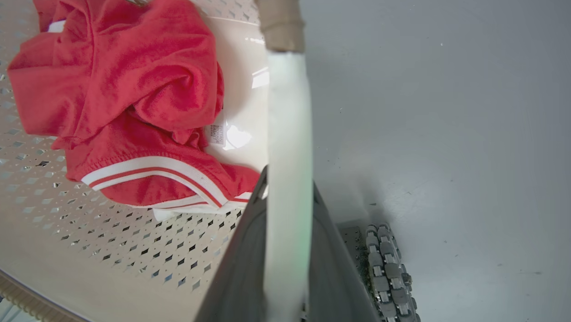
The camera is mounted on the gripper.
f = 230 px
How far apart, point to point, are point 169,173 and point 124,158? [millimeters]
36
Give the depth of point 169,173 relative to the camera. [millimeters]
196
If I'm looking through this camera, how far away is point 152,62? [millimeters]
167
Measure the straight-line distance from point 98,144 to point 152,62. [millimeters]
77
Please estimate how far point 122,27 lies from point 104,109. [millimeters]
68
